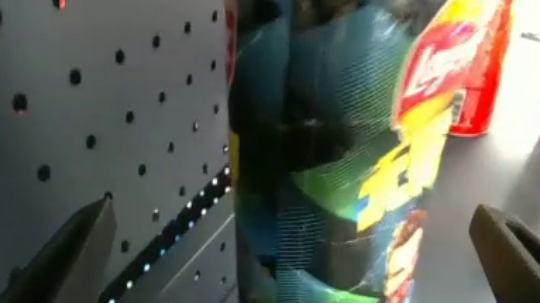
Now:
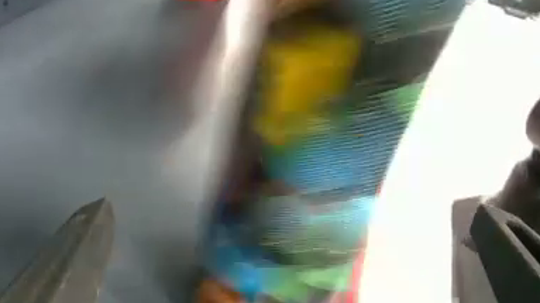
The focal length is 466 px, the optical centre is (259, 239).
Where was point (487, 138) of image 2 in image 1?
out of view
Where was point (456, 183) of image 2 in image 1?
out of view
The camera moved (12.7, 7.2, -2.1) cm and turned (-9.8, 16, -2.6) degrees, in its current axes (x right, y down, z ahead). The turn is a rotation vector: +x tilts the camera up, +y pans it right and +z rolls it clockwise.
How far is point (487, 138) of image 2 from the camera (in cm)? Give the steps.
Match in image 1: out of view, so can't triangulate
Depth by eye ≈ 66.7 cm
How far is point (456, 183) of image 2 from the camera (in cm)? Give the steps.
Match in image 1: out of view, so can't triangulate
Depth by eye ≈ 59.4 cm
